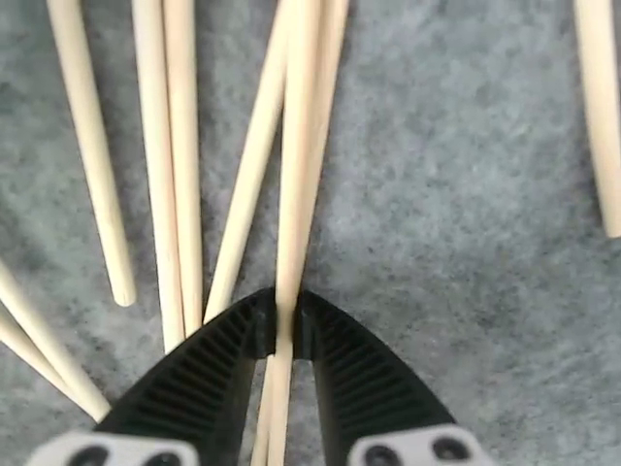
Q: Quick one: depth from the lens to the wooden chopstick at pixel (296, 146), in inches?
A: Around 3.9in.
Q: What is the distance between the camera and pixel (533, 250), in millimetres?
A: Around 115mm.
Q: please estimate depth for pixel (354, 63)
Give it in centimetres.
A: Around 9.7cm.
